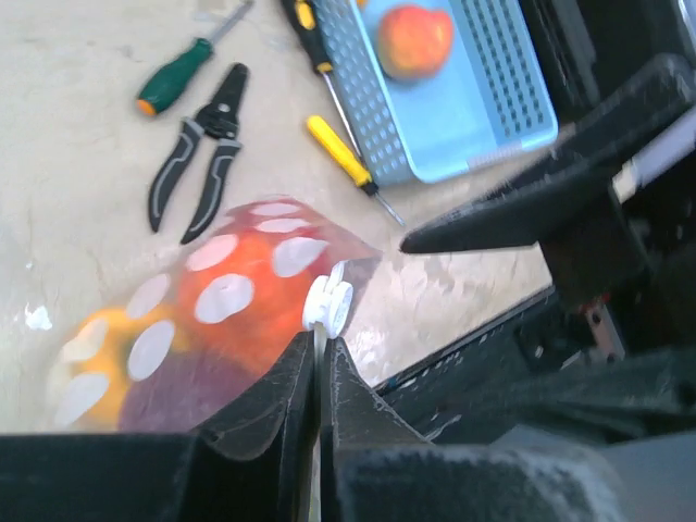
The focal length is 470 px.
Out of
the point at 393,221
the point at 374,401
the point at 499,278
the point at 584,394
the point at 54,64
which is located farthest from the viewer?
the point at 499,278

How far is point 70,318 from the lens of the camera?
0.36 meters

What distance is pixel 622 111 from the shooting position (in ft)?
0.58

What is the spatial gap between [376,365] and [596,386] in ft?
1.09

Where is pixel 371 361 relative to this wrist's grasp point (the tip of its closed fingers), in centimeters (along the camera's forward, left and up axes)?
(33.1, -3.2, -7.8)

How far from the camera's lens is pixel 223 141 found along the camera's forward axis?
1.377 feet

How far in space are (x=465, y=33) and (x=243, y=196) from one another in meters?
0.34

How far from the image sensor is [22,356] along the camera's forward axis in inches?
13.63

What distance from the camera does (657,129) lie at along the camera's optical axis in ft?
0.56

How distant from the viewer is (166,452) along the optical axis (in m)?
0.03

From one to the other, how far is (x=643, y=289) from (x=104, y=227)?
373mm

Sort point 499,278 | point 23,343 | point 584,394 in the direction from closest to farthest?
1. point 584,394
2. point 23,343
3. point 499,278

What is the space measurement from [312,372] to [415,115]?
0.47 meters

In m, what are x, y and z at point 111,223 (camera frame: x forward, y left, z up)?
(0.381, 0.194, 0.031)

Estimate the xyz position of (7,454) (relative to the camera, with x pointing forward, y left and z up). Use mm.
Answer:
(31, 23, -13)

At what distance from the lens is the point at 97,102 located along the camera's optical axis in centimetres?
38.4

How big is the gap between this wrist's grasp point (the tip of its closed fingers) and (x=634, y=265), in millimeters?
136

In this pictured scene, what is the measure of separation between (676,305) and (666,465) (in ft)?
2.13

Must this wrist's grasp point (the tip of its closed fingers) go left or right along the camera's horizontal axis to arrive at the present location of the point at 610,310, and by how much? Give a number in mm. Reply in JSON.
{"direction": "right", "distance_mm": 126}

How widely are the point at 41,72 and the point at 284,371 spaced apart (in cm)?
39.0

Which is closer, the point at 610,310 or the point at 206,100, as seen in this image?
the point at 610,310

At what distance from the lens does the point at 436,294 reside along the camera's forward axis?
523 mm

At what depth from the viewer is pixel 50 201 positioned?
14.30 inches

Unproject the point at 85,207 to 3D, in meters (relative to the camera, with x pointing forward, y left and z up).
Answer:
(0.374, 0.211, 0.043)

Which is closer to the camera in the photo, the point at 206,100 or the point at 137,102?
the point at 137,102

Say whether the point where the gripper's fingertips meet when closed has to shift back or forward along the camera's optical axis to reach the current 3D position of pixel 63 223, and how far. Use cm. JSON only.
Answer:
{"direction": "forward", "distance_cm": 21.8}

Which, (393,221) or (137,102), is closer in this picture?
(137,102)
